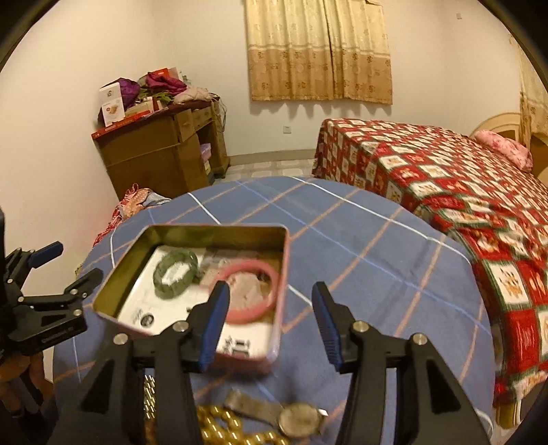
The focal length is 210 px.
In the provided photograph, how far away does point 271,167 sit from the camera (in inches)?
82.43

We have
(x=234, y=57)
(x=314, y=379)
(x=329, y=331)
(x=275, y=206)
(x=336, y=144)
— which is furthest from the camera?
(x=234, y=57)

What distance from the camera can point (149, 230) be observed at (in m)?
0.262

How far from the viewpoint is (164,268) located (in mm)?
248

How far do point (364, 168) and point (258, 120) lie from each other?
1640mm

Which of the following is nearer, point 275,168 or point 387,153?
point 387,153

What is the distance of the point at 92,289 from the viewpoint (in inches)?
5.64

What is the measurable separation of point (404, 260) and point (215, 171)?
197.5 cm

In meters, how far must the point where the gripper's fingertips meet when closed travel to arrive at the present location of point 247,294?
0.096

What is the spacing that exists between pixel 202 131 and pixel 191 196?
5.107 ft

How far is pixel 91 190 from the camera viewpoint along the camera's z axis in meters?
0.910

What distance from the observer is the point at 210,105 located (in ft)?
4.987

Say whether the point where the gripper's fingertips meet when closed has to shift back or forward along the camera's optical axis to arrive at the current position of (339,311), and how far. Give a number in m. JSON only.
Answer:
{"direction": "back", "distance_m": 0.044}

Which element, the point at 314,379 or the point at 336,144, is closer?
the point at 314,379

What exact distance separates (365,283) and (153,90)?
1.608m

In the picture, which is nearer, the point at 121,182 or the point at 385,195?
the point at 385,195

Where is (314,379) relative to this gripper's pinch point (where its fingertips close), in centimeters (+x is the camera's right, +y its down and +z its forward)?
(3.8, 8.5, 1.2)

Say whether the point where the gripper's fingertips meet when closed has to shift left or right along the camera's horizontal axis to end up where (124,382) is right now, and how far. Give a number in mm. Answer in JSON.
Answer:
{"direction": "left", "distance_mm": 47}

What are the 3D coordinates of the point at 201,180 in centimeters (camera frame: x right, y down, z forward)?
(-45.2, -35.9, 135.1)

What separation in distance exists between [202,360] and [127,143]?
1.321 metres

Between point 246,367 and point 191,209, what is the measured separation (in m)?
0.294

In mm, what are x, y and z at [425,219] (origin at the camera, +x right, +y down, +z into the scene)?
(328, -29, 344)

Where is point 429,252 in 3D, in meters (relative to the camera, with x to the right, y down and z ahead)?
(0.212, 0.026, 0.214)

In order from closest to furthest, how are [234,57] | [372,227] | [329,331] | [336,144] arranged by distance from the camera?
[329,331] < [372,227] < [336,144] < [234,57]

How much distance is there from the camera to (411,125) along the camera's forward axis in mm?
1088

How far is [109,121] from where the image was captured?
0.848 m

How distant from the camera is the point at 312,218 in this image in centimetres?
31.1
